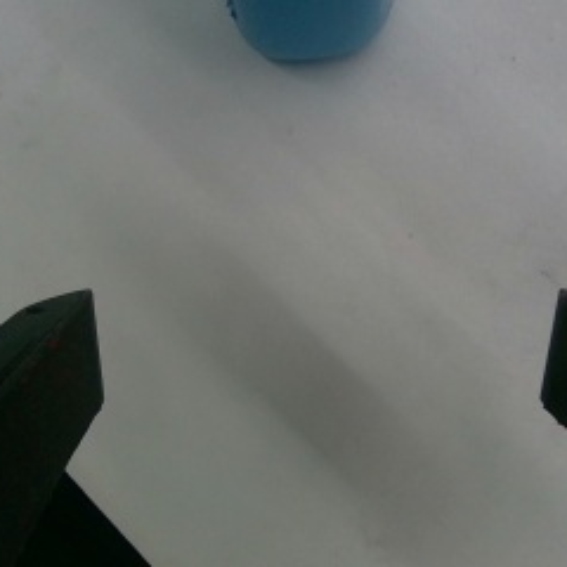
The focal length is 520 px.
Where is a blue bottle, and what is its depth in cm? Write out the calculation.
Location: (298, 29)
Edge pixels: (239, 30), (379, 30)
Apparent size = 379 - 239 = 140 px
Physical size: about 3.7 cm
Distance from the camera = focal length * physical size / apparent size = 520 * 3.7 / 140 = 13.7 cm
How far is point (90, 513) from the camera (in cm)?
15.9
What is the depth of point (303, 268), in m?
0.149
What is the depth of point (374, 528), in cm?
14.4
